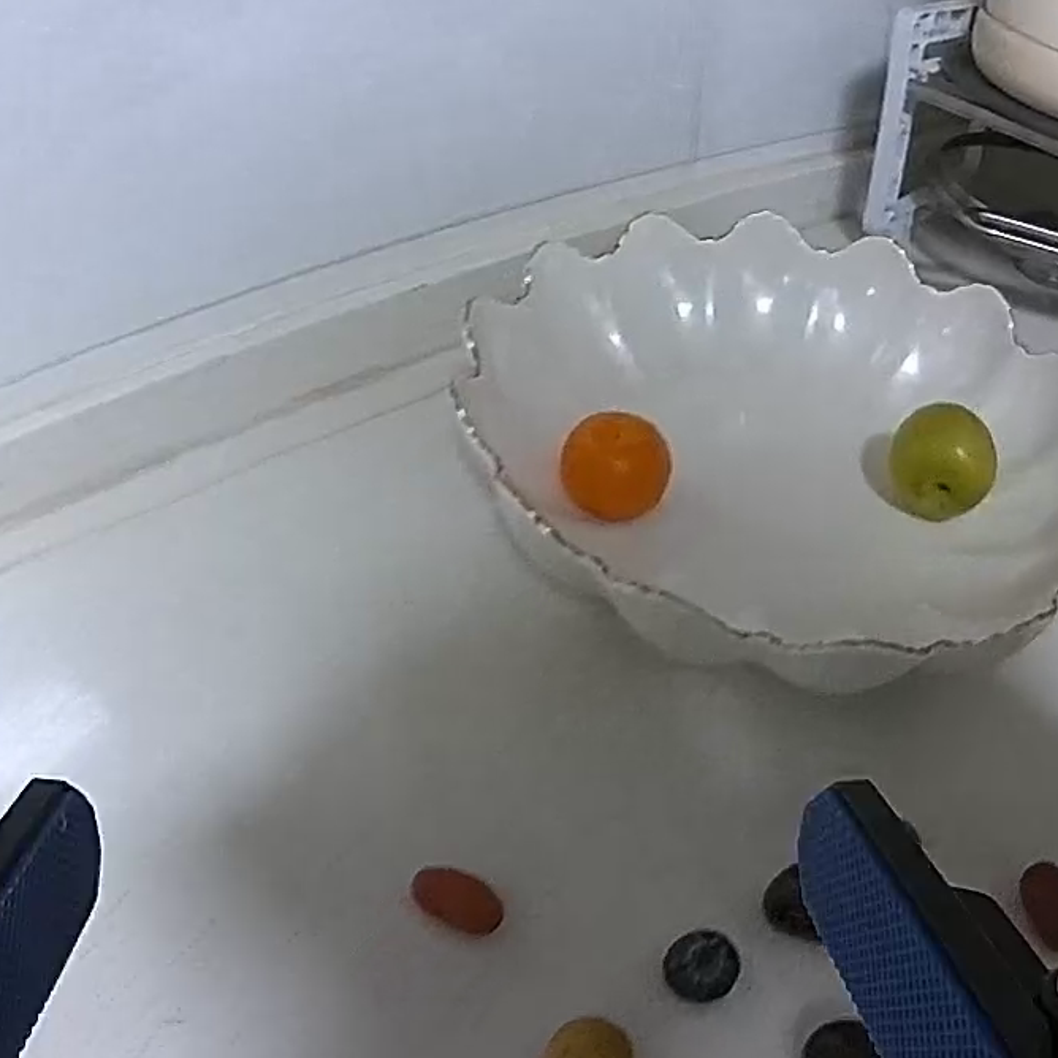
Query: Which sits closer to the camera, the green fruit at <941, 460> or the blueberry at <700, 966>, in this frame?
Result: The blueberry.
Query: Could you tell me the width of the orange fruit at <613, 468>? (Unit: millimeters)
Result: 46 mm.
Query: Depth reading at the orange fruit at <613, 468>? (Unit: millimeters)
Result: 378 mm.
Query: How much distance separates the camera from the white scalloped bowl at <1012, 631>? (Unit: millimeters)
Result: 264 mm.
